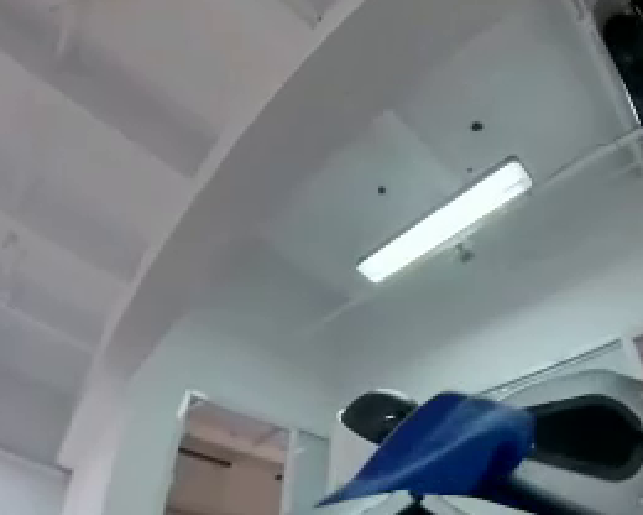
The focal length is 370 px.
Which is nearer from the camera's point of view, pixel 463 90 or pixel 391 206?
pixel 463 90

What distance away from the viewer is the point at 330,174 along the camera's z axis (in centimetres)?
280.5

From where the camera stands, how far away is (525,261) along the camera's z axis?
2.607 meters

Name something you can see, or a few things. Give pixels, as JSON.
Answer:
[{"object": "cloth", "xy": [431, 446]}]

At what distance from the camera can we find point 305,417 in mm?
3042

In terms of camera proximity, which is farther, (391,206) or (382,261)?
(391,206)

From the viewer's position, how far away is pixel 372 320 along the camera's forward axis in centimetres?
369.9

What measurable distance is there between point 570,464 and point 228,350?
3.180 metres

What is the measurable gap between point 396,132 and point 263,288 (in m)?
1.962

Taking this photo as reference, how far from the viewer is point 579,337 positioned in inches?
75.13

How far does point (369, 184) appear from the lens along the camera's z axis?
2.808 metres

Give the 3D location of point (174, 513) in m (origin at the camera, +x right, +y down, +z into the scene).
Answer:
(-2.402, 3.676, 4.843)

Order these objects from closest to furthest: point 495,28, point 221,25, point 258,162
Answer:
point 258,162
point 495,28
point 221,25

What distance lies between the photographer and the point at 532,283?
2447mm

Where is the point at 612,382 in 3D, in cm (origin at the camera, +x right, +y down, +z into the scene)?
(16.4, 6.9, 16.3)

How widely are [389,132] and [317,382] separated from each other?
2.241 meters

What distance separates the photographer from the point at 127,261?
11.140ft

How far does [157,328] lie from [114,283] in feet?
7.306
